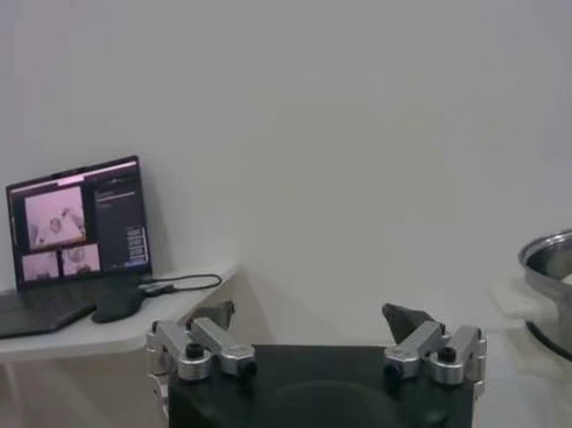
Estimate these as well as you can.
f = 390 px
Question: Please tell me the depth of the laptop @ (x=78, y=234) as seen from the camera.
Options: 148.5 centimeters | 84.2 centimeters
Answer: 84.2 centimeters

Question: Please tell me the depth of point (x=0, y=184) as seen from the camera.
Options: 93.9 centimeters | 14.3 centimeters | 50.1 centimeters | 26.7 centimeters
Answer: 93.9 centimeters

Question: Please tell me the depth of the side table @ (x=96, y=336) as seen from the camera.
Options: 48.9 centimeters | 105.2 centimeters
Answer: 48.9 centimeters

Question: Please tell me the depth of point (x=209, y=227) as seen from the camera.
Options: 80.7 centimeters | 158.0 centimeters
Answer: 80.7 centimeters

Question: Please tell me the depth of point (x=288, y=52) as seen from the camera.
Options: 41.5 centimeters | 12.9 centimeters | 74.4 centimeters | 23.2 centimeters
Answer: 74.4 centimeters

